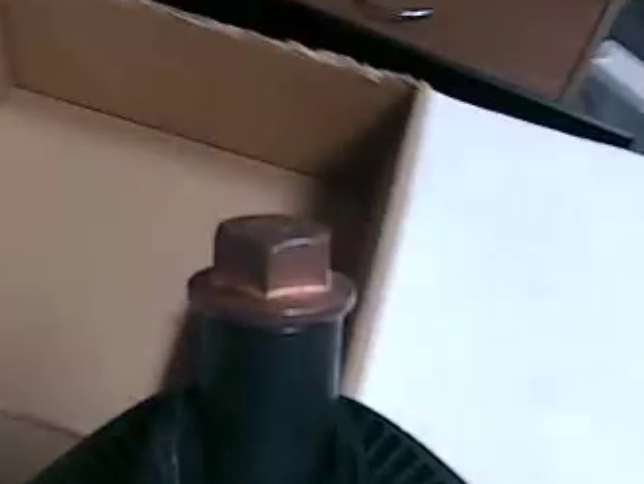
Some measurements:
Please identify which of pixel (223, 379) and pixel (147, 209) is nearest the camera.

pixel (223, 379)

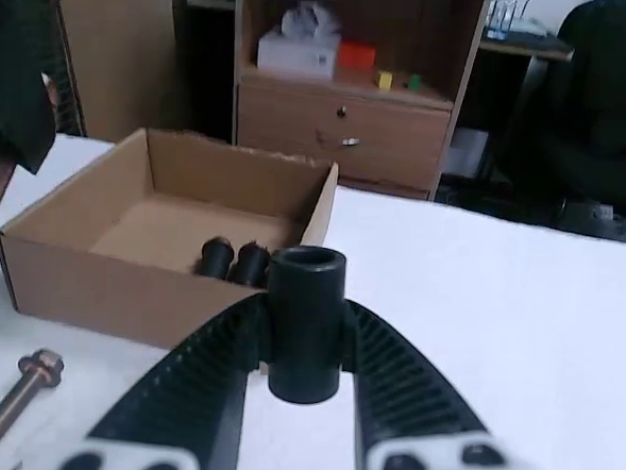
Please identify which of the wooden cabinet at pixel (343, 121) and pixel (475, 370) is nearest the camera.

pixel (475, 370)

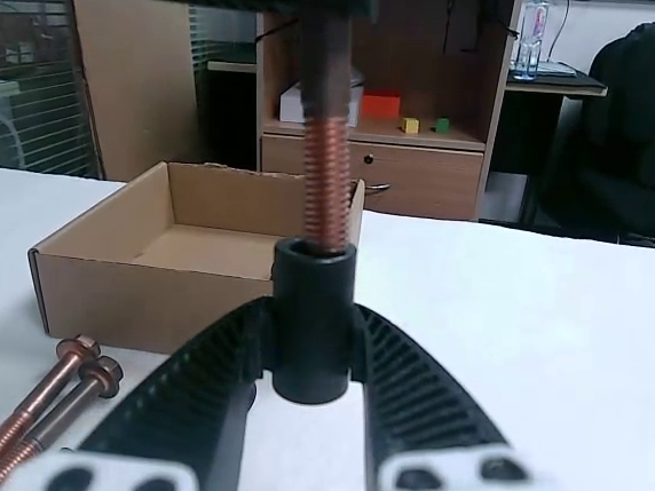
Please identify which of pixel (162, 184) and the sleeve at pixel (313, 318) is nearest the camera.

the sleeve at pixel (313, 318)

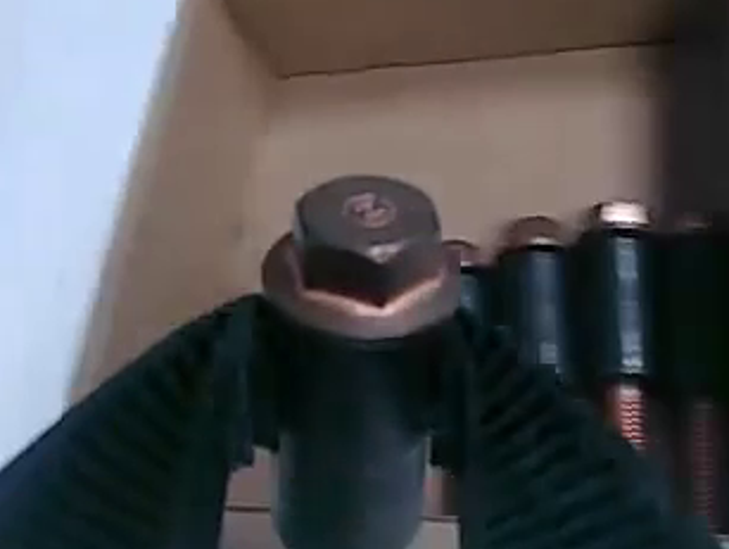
Please identify which of the box at pixel (179, 200) and the sleeved bolt at pixel (366, 260) is nearest the camera.

the sleeved bolt

